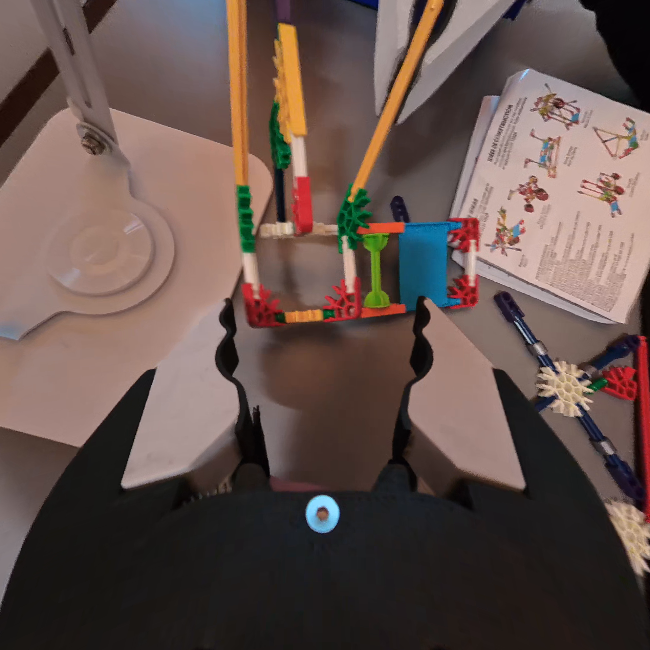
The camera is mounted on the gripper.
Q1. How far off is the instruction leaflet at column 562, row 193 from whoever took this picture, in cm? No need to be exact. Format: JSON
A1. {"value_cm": 22}

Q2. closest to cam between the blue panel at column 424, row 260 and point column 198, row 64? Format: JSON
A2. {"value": "blue panel at column 424, row 260"}

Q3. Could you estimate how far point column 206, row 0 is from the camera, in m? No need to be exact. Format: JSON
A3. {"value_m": 0.25}

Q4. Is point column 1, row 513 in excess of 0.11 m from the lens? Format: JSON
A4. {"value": true}

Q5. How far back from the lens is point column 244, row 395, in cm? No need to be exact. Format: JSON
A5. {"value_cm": 8}

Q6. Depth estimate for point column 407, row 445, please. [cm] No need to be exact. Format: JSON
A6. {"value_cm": 7}

